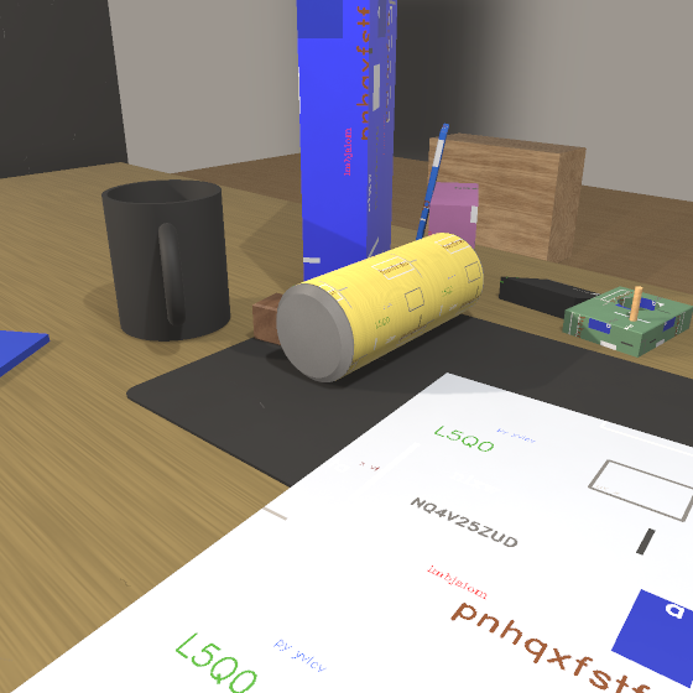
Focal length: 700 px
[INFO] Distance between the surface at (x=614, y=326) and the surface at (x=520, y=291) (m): 0.080
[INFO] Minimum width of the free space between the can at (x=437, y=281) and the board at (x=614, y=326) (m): 0.051
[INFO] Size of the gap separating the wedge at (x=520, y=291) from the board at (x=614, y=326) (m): 0.005
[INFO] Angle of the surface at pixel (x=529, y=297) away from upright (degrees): 0
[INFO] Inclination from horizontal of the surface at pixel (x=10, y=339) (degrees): 0
